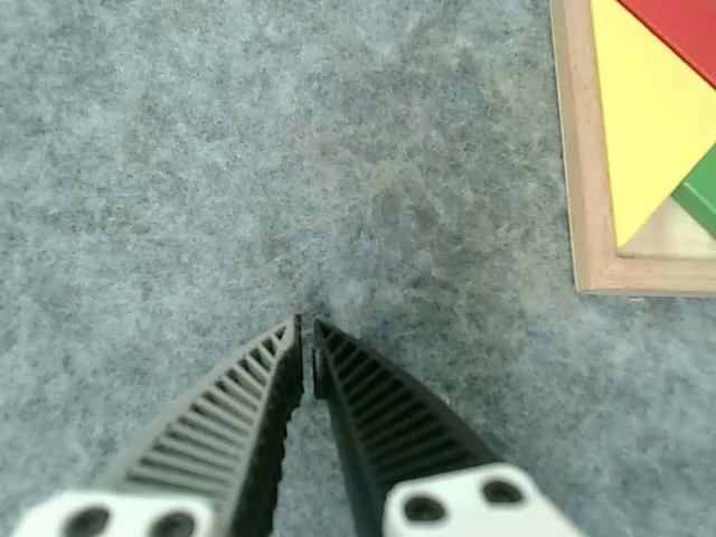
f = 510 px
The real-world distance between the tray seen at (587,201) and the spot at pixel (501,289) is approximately 1.5 in.
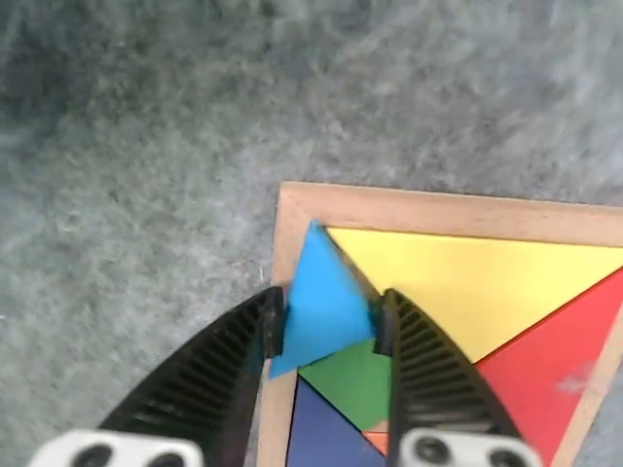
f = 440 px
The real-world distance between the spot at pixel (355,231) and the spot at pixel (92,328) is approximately 3.3 in.
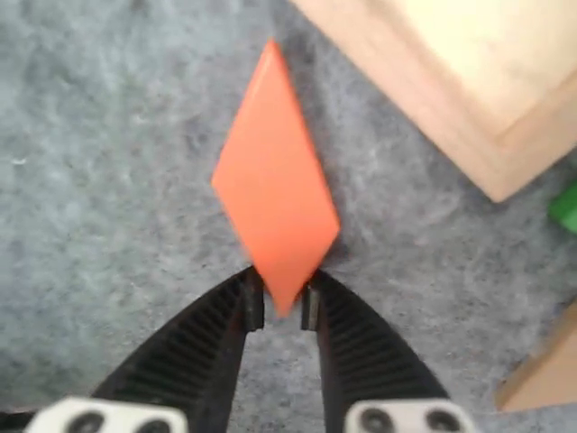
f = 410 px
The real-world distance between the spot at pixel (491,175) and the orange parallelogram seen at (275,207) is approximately 2.0 in.
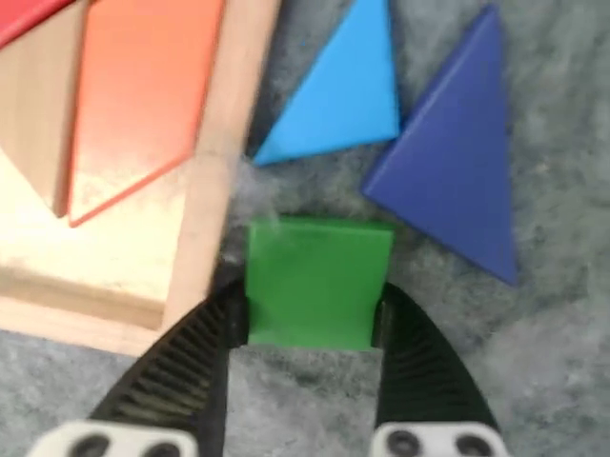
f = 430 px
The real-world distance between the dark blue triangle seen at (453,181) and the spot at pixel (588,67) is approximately 1.6 in.
